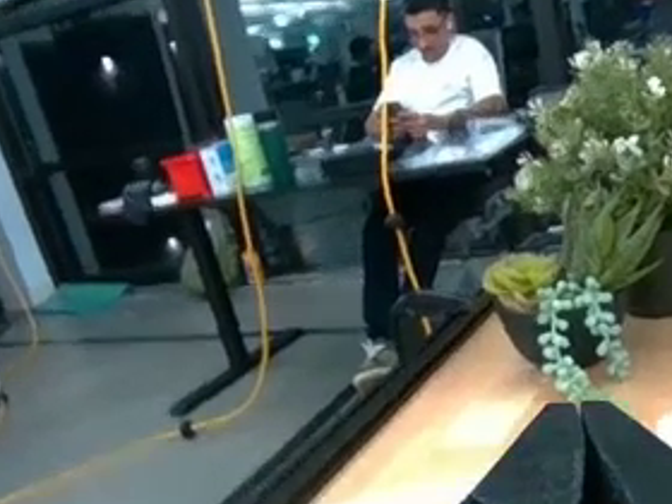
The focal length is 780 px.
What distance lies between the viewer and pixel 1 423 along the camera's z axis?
3.421m

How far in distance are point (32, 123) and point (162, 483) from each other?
2837mm

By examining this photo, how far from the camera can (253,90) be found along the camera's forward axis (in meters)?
4.088

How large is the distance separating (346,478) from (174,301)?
4.165 metres

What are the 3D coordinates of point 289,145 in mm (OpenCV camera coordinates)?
(-134, -334, 2559)

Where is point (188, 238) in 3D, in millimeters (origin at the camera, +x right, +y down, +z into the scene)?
(-550, -45, 3174)

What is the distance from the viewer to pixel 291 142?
8.550ft

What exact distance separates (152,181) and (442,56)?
1.145 meters

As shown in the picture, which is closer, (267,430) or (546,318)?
(546,318)

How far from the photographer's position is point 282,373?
3142mm

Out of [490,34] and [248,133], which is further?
[490,34]

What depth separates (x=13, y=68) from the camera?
15.204 ft

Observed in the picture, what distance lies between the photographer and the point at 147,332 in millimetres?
4171

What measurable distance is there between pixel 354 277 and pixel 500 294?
11.373 feet

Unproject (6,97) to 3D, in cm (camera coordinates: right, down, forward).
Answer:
(-175.1, -82.9, 468.1)

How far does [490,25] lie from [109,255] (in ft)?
8.783

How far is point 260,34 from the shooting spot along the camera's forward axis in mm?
4015

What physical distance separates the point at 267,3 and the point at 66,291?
2.099 meters

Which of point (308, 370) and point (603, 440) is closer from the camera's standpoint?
point (603, 440)

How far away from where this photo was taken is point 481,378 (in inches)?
23.14

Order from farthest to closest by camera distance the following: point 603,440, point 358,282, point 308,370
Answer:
1. point 358,282
2. point 308,370
3. point 603,440

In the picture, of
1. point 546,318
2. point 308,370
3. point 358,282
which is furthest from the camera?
point 358,282

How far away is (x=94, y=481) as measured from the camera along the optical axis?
8.681ft
